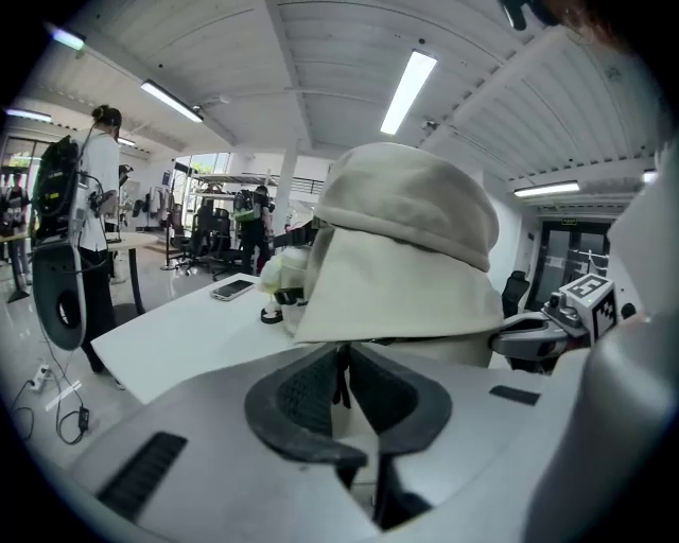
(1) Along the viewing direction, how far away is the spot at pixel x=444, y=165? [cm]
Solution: 15.5 centimeters.
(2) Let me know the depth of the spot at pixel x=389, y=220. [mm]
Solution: 169 millimeters.
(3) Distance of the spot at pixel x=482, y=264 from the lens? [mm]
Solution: 183 millimeters.
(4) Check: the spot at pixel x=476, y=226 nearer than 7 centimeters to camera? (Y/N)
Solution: N.
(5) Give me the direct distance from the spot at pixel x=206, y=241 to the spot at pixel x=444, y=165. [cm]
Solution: 336.1 centimeters.
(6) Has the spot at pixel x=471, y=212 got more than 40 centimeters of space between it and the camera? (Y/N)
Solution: N.
